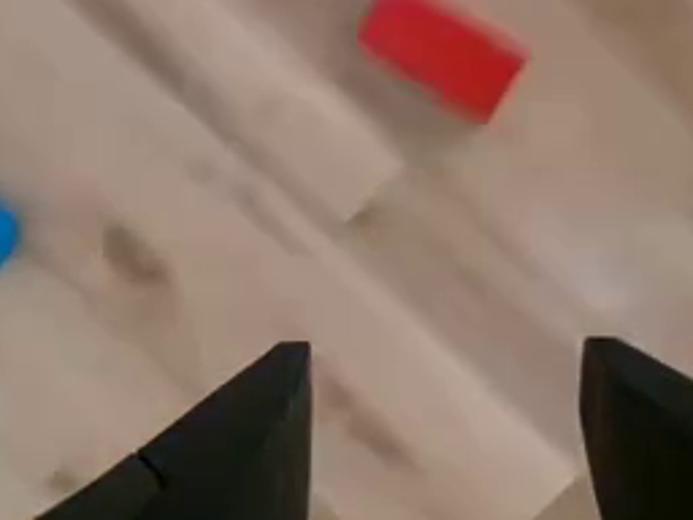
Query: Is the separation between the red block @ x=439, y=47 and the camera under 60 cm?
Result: yes
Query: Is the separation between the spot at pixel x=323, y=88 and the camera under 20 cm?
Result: no
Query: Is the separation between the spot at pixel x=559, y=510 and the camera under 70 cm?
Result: yes
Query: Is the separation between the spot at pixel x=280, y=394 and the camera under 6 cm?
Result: no
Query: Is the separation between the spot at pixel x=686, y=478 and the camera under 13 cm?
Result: yes
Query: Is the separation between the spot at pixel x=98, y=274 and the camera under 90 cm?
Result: yes
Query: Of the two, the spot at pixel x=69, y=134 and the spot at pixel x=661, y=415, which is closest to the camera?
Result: the spot at pixel x=661, y=415
